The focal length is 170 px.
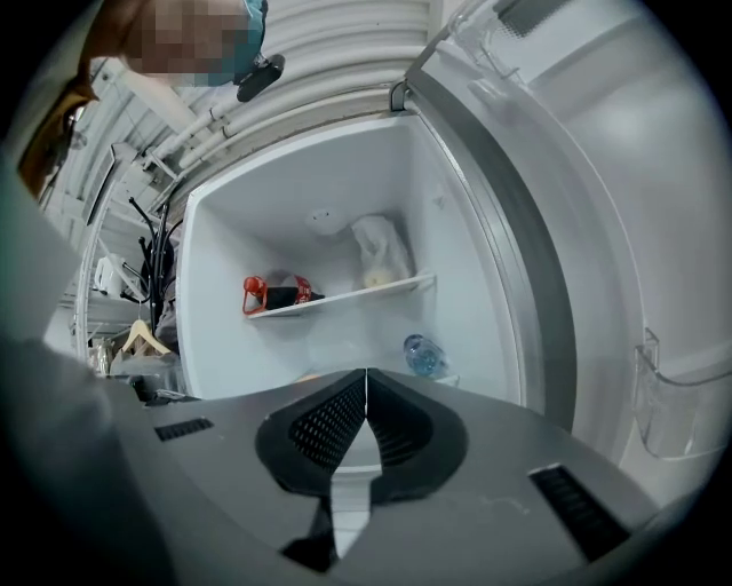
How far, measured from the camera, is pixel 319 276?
0.625m

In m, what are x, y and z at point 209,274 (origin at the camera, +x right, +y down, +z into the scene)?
(-0.291, -0.027, 0.256)

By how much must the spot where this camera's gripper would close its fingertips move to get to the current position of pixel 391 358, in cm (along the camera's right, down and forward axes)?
(9.0, 18.5, 45.4)

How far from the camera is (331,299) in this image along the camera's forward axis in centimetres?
32.5

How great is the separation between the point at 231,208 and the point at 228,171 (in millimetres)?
79

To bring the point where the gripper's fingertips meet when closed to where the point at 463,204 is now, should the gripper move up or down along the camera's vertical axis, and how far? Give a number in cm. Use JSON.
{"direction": "up", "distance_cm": 15.0}

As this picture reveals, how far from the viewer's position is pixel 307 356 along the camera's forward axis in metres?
0.558

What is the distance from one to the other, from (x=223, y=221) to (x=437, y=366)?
1.834 ft

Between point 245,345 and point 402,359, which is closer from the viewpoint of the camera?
point 245,345

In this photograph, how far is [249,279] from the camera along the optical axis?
0.956ft

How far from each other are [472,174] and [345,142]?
0.664ft

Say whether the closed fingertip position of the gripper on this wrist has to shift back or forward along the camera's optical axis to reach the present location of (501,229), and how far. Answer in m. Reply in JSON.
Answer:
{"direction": "forward", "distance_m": 0.020}

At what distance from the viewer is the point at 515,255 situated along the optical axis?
0.387 ft

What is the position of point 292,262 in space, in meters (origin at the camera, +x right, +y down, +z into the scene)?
(-0.270, -0.093, 0.592)

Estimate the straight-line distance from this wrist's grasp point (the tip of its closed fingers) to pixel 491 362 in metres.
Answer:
0.186

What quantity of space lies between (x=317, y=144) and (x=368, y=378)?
314 millimetres

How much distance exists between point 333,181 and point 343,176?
0.87 inches

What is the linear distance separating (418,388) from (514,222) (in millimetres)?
143

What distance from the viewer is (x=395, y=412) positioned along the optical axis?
0.077 meters

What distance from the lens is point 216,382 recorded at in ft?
0.703

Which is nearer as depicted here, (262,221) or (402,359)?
(262,221)

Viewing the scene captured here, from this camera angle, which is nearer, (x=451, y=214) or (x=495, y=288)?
(x=495, y=288)

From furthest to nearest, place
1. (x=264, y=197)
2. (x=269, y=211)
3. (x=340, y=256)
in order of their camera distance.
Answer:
1. (x=340, y=256)
2. (x=269, y=211)
3. (x=264, y=197)

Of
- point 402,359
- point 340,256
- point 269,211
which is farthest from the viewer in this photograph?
point 340,256

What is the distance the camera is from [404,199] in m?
0.365

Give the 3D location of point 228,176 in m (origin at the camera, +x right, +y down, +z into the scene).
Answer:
(-0.248, -0.199, 0.227)

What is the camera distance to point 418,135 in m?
0.209
